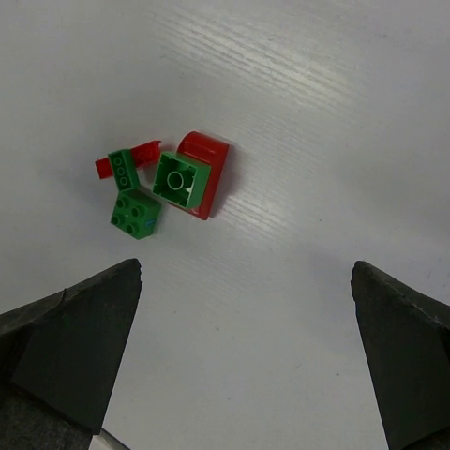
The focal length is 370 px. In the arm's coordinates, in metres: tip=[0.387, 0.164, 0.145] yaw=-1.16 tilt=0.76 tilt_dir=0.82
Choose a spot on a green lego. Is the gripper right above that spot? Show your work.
Green lego: pixel (182, 177)
Where the gripper would land: (315, 216)
Offset right in the picture ≈ -0.084 m
Offset up in the picture ≈ 0.030 m
Picture right, in the arm's axes = (cos(yaw), sin(yaw)) = (cos(-1.16), sin(-1.16)) = (0.399, -0.917)
Picture up, in the arm's axes = (-sin(yaw), cos(yaw)) = (0.917, 0.399)
Move = offset right × picture right + offset up × picture up = -0.084 × (0.399, -0.917) + 0.030 × (0.917, 0.399) = (-0.006, 0.089) m
Target = tip + move = (0.387, 0.164) + (-0.006, 0.089) = (0.381, 0.253) m
Distance to move = √((-0.006)² + 0.089²) = 0.089 m
Lined up (within 0.02 m)? 0.089 ≥ 0.02, so no
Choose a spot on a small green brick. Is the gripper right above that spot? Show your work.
Small green brick: pixel (122, 159)
Where the gripper would land: (315, 216)
Offset right in the picture ≈ -0.148 m
Offset up in the picture ≈ 0.041 m
Picture right, in the arm's axes = (cos(yaw), sin(yaw)) = (cos(-1.16), sin(-1.16)) = (0.399, -0.917)
Picture up, in the arm's axes = (-sin(yaw), cos(yaw)) = (0.917, 0.399)
Move = offset right × picture right + offset up × picture up = -0.148 × (0.399, -0.917) + 0.041 × (0.917, 0.399) = (-0.021, 0.152) m
Target = tip + move = (0.387, 0.164) + (-0.021, 0.152) = (0.366, 0.316) m
Distance to move = √((-0.021)² + 0.152²) = 0.153 m
Lined up (within 0.02 m)? 0.153 ≥ 0.02, so no
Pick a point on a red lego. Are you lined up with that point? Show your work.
Red lego: pixel (197, 145)
Where the gripper would land: (315, 216)
Offset right in the picture ≈ -0.086 m
Offset up in the picture ≈ 0.051 m
Picture right, in the arm's axes = (cos(yaw), sin(yaw)) = (cos(-1.16), sin(-1.16)) = (0.399, -0.917)
Picture up, in the arm's axes = (-sin(yaw), cos(yaw)) = (0.917, 0.399)
Move = offset right × picture right + offset up × picture up = -0.086 × (0.399, -0.917) + 0.051 × (0.917, 0.399) = (0.012, 0.099) m
Target = tip + move = (0.387, 0.164) + (0.012, 0.099) = (0.399, 0.263) m
Distance to move = √(0.012² + 0.099²) = 0.100 m
Lined up (within 0.02 m)? 0.100 ≥ 0.02, so no
